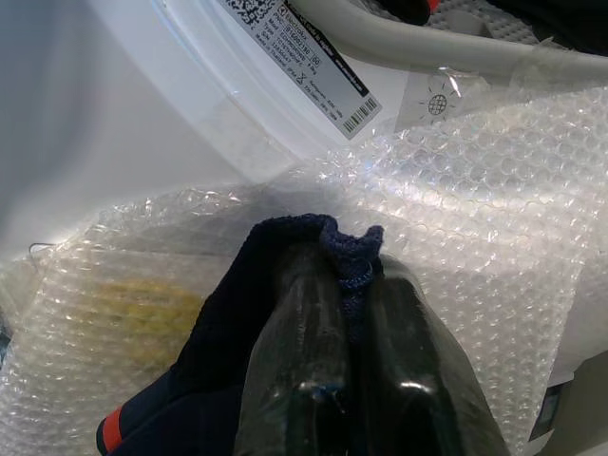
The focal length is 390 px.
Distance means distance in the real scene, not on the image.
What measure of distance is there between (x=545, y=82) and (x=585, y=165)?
0.152 ft

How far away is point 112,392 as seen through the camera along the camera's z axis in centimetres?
20.8

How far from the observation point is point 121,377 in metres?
0.205

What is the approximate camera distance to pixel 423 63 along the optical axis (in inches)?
7.37

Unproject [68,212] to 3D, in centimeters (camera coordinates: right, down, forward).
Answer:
(-11.0, -0.7, 16.9)

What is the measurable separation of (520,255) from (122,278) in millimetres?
198

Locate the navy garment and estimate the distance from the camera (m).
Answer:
(228, 323), 0.109 m

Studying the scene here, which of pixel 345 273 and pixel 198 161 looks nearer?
pixel 345 273

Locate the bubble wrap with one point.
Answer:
(474, 191)

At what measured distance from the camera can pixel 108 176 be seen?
0.170 meters

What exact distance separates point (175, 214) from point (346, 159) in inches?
3.36

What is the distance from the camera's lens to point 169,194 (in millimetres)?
179

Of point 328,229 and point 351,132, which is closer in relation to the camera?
point 328,229

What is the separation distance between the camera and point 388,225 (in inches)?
7.20

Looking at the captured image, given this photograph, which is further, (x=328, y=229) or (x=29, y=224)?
(x=29, y=224)

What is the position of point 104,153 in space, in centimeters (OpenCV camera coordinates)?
(-9.3, -3.3, 16.9)

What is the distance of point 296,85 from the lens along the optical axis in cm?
18.3

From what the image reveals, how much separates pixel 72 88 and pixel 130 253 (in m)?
0.074

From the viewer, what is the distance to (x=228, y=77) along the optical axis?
17.6 centimetres
